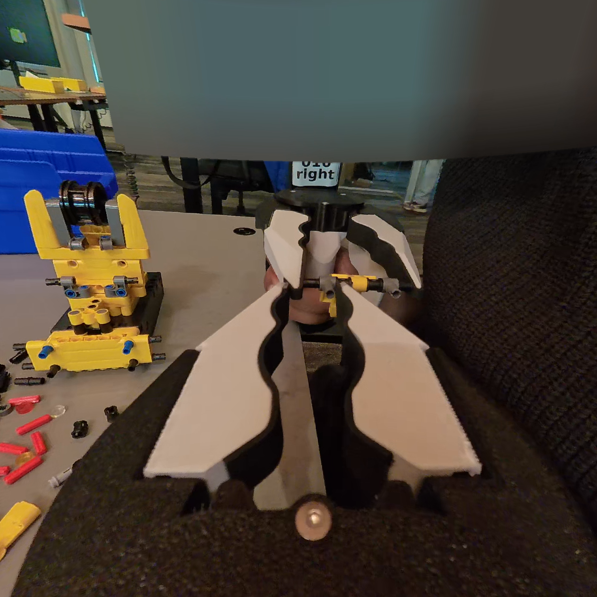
Could you tell me how far apart pixel (255,259) and pixel (268,312) really are? A rough figure will do. Tell me briefly.
Answer: Around 33 centimeters, point to point.
Between pixel (588,590) and pixel (557,255), which is nearer the lens? Tell me briefly.
Answer: Pixel (588,590), I think.
Is the distance from the camera to pixel (255,259) greater than the distance to pixel (143,243)? Write 1 for yes and 0 for no.
Answer: 1
Checking: how far is pixel (588,590) from pixel (416,451)? A rough figure will do. Tell me briefly.
Answer: Around 3 centimeters.
Is pixel (402,256) set back farther from the camera than pixel (416,451)? Write 1 for yes and 0 for no.
Answer: 1
